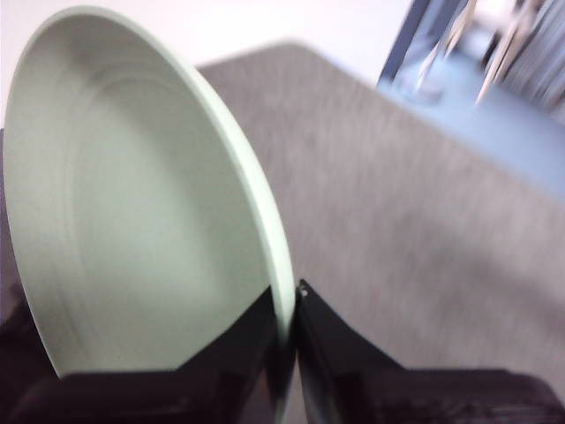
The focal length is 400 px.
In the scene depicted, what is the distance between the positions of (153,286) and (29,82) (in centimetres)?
11.1

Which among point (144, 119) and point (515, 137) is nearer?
point (144, 119)

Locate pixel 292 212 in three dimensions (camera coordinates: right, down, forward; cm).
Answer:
(0.6, -0.1, 59.8)

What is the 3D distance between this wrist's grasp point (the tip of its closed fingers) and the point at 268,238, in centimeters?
3.6

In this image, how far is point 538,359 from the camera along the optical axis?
1.695 feet

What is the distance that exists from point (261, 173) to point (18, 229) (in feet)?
0.585

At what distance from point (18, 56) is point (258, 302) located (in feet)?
2.019

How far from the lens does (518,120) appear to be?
9.096 ft

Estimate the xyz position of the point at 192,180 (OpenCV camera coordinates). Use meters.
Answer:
(-0.041, -0.014, 0.169)

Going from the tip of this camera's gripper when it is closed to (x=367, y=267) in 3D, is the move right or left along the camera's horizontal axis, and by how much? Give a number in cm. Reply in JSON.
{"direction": "right", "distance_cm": 11.0}

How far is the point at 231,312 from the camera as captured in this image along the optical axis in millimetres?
168

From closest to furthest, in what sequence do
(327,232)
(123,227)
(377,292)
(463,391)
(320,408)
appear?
(463,391), (320,408), (123,227), (377,292), (327,232)

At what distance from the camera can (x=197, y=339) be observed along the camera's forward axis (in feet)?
0.601

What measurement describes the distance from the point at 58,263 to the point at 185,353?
9.8cm

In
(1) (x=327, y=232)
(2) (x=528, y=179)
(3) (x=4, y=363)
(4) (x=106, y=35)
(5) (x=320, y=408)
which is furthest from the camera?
(2) (x=528, y=179)

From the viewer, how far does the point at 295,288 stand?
12.4 centimetres

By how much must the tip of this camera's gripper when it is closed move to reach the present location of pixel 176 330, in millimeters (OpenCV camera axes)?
(-53, 29, 58)

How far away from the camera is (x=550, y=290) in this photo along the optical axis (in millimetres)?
602

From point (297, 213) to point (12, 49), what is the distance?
0.447 m

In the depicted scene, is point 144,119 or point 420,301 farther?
point 420,301

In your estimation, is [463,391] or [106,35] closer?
[463,391]

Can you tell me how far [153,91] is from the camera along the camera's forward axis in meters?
0.162

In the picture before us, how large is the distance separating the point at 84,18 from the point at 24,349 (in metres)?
0.352

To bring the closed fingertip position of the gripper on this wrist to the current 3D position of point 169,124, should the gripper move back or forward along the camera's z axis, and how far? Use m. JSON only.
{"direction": "forward", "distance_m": 0.032}

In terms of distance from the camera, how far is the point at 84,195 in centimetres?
21.5

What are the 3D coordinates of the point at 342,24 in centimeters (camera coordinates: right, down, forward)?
(15.0, -52.3, 111.6)

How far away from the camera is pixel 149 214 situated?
0.624 ft
